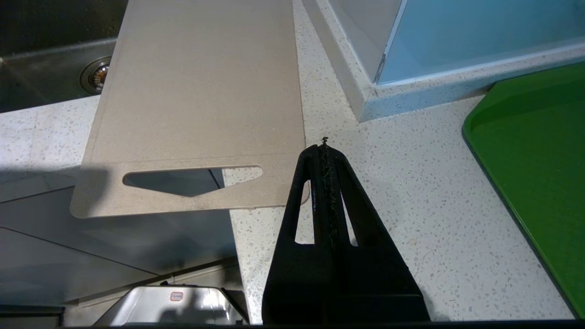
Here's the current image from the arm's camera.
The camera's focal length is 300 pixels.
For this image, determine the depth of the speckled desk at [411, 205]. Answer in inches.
12.4 inches.
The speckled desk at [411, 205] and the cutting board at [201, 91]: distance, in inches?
11.4 inches.
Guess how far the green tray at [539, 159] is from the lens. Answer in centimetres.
34.5 centimetres.
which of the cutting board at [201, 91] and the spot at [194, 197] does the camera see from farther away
The cutting board at [201, 91].
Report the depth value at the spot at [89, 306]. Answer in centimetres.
101.6 centimetres.
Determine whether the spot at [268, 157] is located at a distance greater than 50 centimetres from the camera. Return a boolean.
False
